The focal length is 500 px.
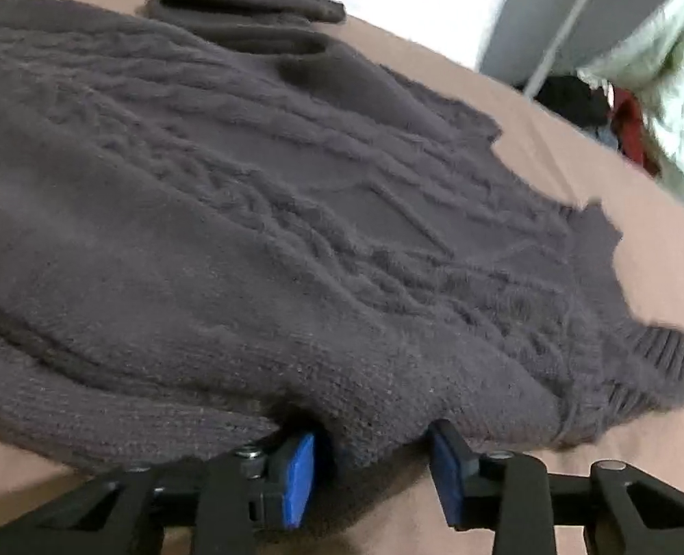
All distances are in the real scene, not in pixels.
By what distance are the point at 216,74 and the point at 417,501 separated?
0.880 ft

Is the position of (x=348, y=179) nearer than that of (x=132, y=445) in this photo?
No

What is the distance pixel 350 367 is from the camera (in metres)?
0.138

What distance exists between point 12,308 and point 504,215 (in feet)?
0.914

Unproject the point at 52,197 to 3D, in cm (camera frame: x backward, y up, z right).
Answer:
(-16.2, 3.0, -10.4)

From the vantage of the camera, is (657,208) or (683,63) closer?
(657,208)

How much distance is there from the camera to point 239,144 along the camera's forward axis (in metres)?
0.270

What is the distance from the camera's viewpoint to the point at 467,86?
543 millimetres

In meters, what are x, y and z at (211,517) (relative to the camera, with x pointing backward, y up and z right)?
(-0.070, -0.036, -0.020)

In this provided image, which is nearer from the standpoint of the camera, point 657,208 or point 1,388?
point 1,388

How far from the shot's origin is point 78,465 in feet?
0.406

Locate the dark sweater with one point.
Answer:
(189,201)

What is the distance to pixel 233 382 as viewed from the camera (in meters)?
0.137

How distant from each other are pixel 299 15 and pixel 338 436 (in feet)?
1.543

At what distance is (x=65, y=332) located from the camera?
0.134 meters

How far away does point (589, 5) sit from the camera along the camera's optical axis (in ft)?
2.836

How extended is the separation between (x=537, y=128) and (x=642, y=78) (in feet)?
2.159

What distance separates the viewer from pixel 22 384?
128mm
